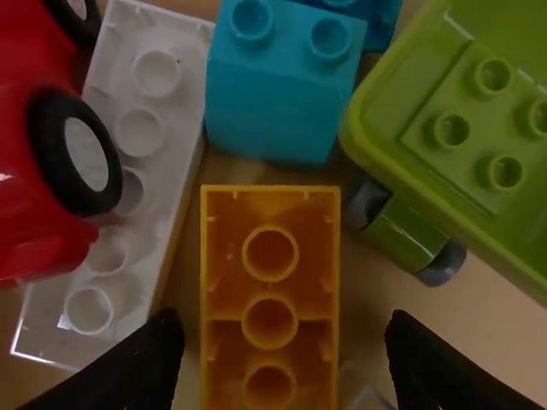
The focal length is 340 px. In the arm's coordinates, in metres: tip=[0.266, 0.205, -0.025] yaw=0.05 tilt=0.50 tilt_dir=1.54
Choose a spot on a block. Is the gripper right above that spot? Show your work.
Block: at (270, 238)
Spot straight below the gripper: (282, 329)
Error right in the image: about -0.004 m
Error up in the image: about 0.027 m
Image right, in the arm's axes = (cos(yaw), sin(yaw)) = (cos(0.05), sin(0.05)) = (0.999, 0.050)
Image up, in the arm's axes = (-sin(yaw), cos(yaw)) = (-0.050, 0.999)
Move = error right * image right + error up * image up = -0.004 * (0.999, 0.050) + 0.027 * (-0.050, 0.999) = (-0.005, 0.027) m
Goal = tip + move = (0.266, 0.205) + (-0.005, 0.027) = (0.261, 0.232) m
Length of the move = sqrt((-0.005)^2 + 0.027^2) = 0.027 m
Lined up (within 0.02 m)? 0.027 >= 0.02, so no
